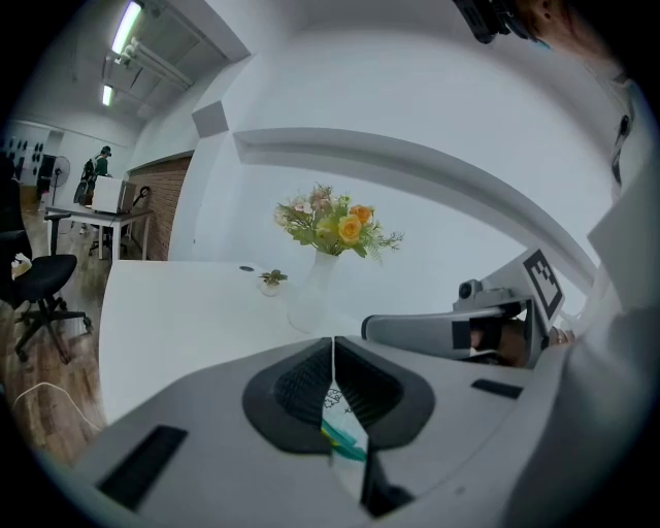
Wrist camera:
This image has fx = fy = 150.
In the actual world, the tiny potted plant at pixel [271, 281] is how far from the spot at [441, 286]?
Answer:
708 mm
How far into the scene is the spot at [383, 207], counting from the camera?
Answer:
669 mm
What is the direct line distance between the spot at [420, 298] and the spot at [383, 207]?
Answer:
450 mm
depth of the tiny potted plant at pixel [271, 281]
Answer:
473 mm
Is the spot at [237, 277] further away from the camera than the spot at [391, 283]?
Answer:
No
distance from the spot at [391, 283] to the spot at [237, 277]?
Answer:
641 mm
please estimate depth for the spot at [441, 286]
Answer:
616 mm
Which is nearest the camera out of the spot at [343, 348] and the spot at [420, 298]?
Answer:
The spot at [343, 348]
